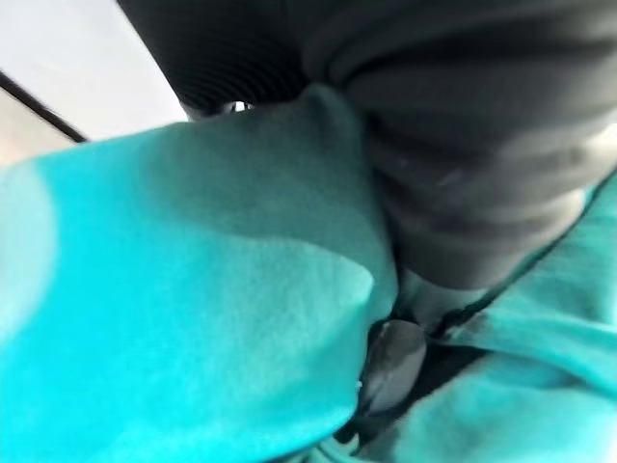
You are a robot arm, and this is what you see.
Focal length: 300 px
Say the depth of the surface at (x=141, y=277). I need it in meters.
Answer: 0.077
How far does the surface at (x=152, y=294) lie from the point of view of this shot? I need it in meters.
Answer: 0.075
distance from camera to the surface at (x=23, y=321)? I need it in meters.
Answer: 0.078
Is the gap between the camera and the surface at (x=124, y=356) smaller than 0.09 m?
Answer: yep
How far is the surface at (x=155, y=294) located from the surface at (x=530, y=221)? I need it in meters.
Answer: 0.091
